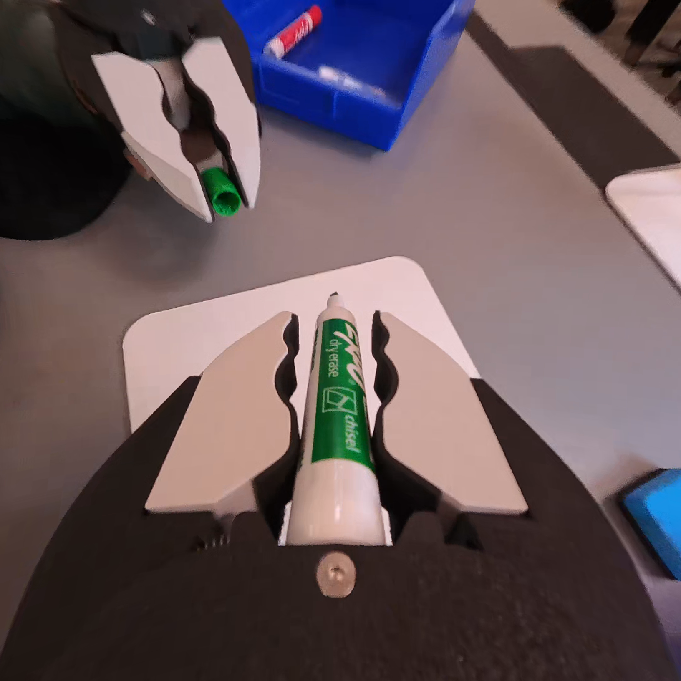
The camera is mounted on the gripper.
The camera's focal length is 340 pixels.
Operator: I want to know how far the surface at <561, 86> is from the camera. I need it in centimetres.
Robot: 43.5 cm.
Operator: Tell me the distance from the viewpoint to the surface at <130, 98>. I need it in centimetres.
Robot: 17.0 cm.
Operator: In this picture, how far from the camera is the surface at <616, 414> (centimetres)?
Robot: 24.2 cm.
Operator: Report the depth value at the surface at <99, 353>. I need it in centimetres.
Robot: 22.5 cm.
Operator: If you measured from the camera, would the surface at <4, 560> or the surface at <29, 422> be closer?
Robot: The surface at <4, 560>.
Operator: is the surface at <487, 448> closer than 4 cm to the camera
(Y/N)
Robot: N.
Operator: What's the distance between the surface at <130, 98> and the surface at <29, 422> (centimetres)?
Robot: 19.5 cm.
